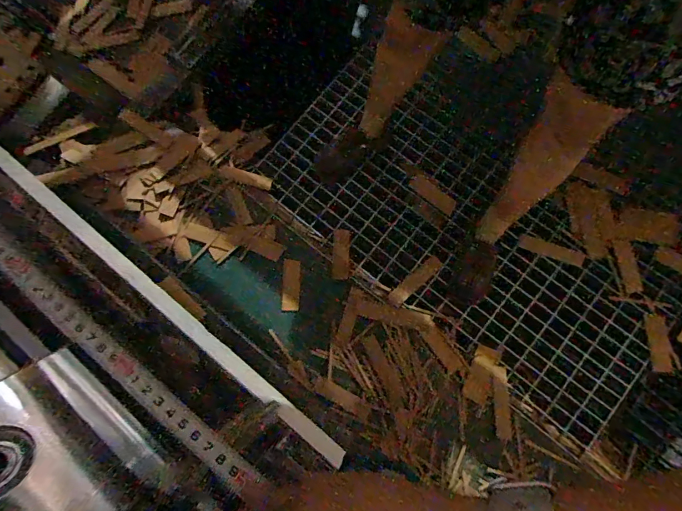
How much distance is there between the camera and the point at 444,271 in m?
1.02

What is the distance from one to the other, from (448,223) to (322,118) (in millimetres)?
445

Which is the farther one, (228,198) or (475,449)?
(228,198)

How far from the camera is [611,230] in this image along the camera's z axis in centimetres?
95.8

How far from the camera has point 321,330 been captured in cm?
100.6

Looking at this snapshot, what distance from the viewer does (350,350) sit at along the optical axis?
995mm

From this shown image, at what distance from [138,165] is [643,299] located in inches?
51.54

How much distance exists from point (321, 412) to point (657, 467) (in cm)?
71.1

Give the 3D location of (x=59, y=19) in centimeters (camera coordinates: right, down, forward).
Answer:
(-76.2, -63.8, 109.2)

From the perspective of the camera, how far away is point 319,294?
3.376 feet

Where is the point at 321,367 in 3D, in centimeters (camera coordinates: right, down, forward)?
(-4.8, 27.3, 98.5)

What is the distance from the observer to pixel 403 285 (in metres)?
1.02

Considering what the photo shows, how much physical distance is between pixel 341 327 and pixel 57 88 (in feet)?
3.10

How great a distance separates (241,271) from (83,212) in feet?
1.34

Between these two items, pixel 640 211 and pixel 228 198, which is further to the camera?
pixel 228 198

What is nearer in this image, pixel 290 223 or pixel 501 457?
pixel 501 457

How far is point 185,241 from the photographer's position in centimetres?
107.2

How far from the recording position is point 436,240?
103.0 cm

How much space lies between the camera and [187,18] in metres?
1.24

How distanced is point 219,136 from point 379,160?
466 mm

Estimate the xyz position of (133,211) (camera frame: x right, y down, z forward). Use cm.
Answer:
(-55.4, -11.6, 107.3)
